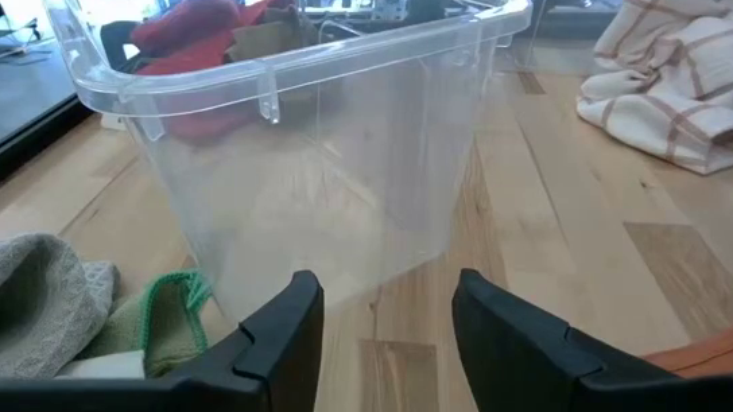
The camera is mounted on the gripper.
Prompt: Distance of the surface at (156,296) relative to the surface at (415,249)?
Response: approx 14.3cm

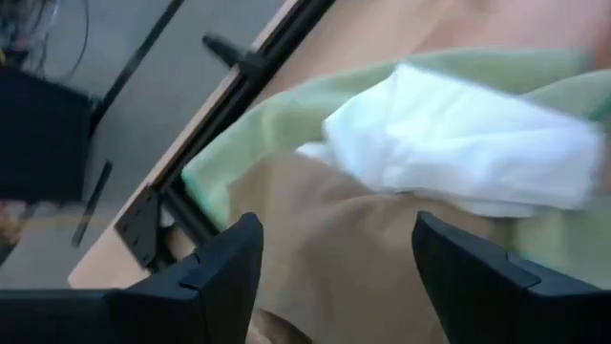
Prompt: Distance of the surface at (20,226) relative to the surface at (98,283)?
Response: approx 197.5cm

